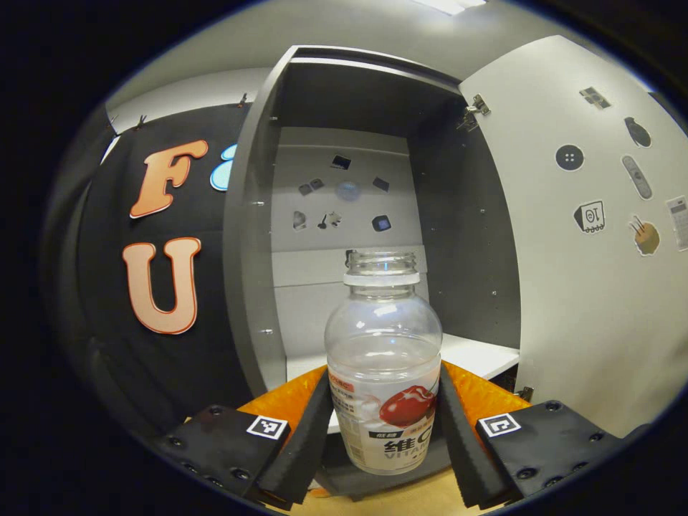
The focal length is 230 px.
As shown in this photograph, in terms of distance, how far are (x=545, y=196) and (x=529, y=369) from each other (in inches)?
11.24

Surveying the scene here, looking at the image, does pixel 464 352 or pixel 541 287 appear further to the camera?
pixel 464 352

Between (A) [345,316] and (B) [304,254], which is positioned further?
(B) [304,254]

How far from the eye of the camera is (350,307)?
0.360ft

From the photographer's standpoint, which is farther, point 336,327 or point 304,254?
point 304,254

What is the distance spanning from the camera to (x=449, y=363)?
0.117 metres

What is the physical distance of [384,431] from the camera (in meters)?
0.087

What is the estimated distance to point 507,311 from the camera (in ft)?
0.933

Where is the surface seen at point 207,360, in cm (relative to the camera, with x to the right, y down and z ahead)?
(-40.2, 31.8, 50.4)

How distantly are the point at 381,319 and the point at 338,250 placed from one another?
0.379 meters

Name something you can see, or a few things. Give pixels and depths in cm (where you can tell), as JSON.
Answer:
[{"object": "clear capless bottle", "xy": [384, 365]}, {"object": "cabinet", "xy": [356, 215], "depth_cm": 50.4}, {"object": "white shelf", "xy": [478, 355], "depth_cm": 29.2}, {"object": "open door", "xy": [600, 237]}]

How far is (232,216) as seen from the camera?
6.46 inches

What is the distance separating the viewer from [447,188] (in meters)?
0.424

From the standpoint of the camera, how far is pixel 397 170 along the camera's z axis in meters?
0.553

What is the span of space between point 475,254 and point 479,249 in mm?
15

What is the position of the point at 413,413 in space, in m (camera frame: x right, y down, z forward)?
(0.031, 0.090, 0.087)

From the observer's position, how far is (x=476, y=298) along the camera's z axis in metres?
0.357

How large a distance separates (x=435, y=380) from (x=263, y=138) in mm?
309
